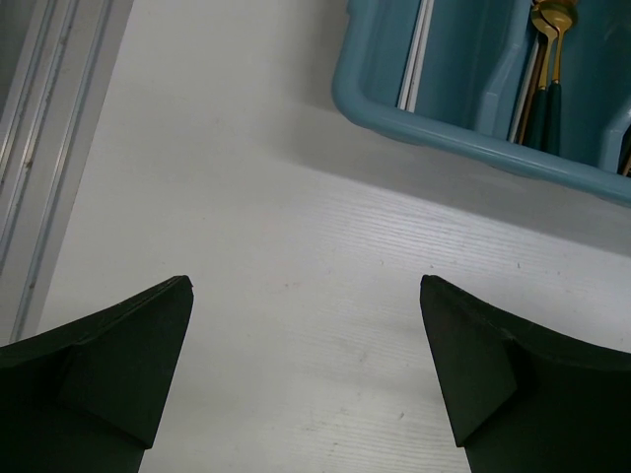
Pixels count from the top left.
Query: From the camera's point of view, which is nearer: the point at (81, 419) or the point at (184, 176)?
Result: the point at (81, 419)
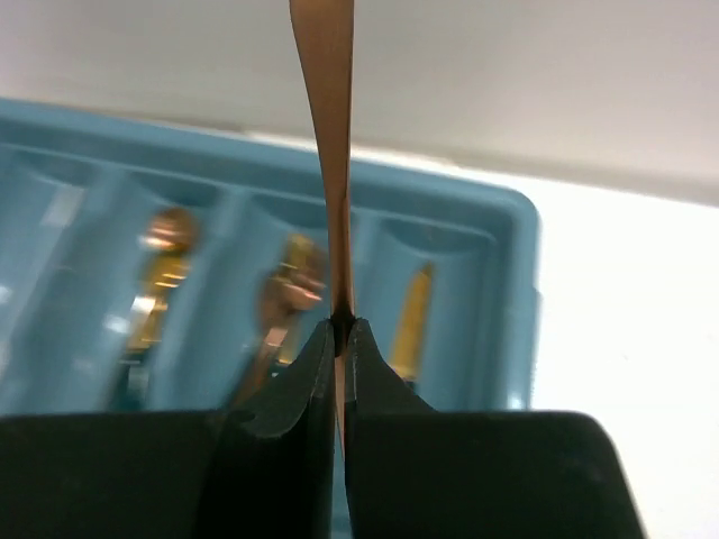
Query: From the camera's point of view, which is nearer: the point at (184, 423) or the point at (545, 339)?
Result: the point at (184, 423)
